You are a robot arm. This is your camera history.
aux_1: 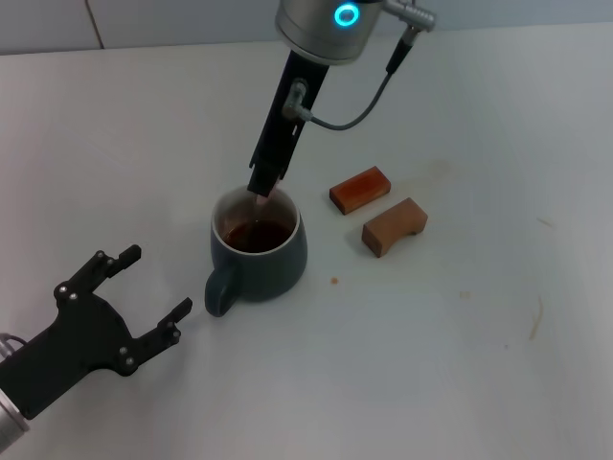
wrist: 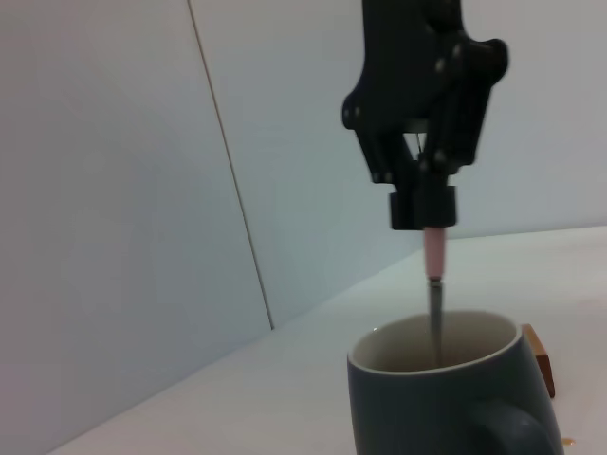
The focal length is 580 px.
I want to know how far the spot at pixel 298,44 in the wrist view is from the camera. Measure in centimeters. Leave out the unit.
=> 73.9
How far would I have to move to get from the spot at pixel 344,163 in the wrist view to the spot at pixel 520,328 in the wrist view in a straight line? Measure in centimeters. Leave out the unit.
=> 55.9
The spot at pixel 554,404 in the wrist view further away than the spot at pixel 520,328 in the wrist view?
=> Yes
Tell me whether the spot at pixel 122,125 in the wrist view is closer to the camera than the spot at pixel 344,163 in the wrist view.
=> Yes
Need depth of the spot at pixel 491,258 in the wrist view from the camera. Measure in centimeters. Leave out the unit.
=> 74.3
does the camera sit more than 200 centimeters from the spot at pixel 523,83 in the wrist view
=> No
